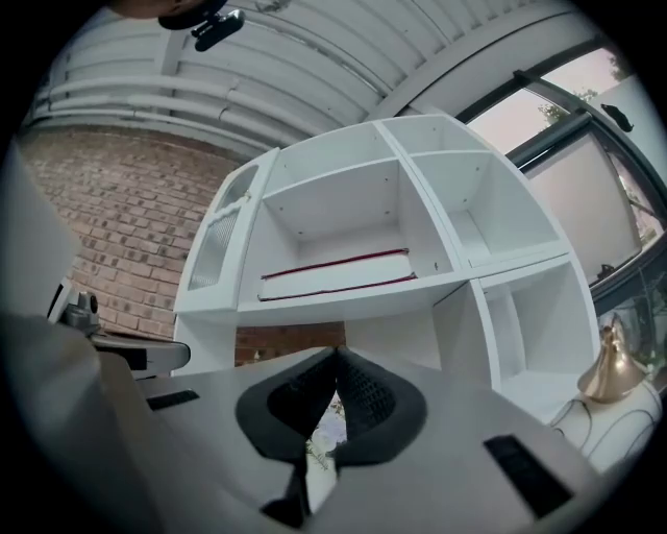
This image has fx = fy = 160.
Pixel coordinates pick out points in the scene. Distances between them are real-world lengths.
Q1. Calculate the distance from pixel 300,262 to pixel 292,222. Answer in a sentence.
A1. Pixel 300,262 and pixel 292,222 sit about 157 mm from each other.

Q2. Which is nearer in depth, pixel 435,287 or pixel 230,153? Answer in a sentence.
A2. Of the two, pixel 435,287 and pixel 230,153, the one nearest the camera is pixel 435,287.

Q3. So is pixel 237,146 further from the camera than 500 mm, would you say?
A3. yes

Q4. What's the camera depth reading for pixel 477,228? Answer in a sentence.
A4. From the lens, pixel 477,228 is about 458 mm away.

